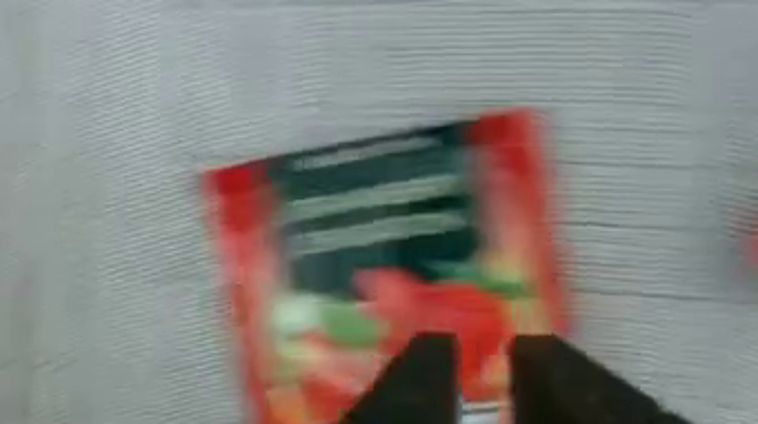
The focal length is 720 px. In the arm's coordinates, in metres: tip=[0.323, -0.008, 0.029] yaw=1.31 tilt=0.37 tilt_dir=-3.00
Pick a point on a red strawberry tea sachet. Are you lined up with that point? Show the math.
Red strawberry tea sachet: pixel (387, 245)
Spot straight below the gripper: (490, 319)
Gap right in the picture ≈ -0.020 m
Gap up in the picture ≈ 0.014 m
Picture right, in the arm's axes = (cos(yaw), sin(yaw)) = (cos(1.31), sin(1.31)) = (0.258, 0.966)
Picture up, in the arm's axes = (-sin(yaw), cos(yaw)) = (-0.966, 0.258)
Move = gap right × picture right + gap up × picture up = -0.020 × (0.258, 0.966) + 0.014 × (-0.966, 0.258) = (-0.019, -0.016) m
Target = tip + move = (0.323, -0.008) + (-0.019, -0.016) = (0.304, -0.024) m
Length of the move = √((-0.019)² + (-0.016)²) = 0.025 m
Lined up (within 0.02 m)? 0.025 ≥ 0.02, so no
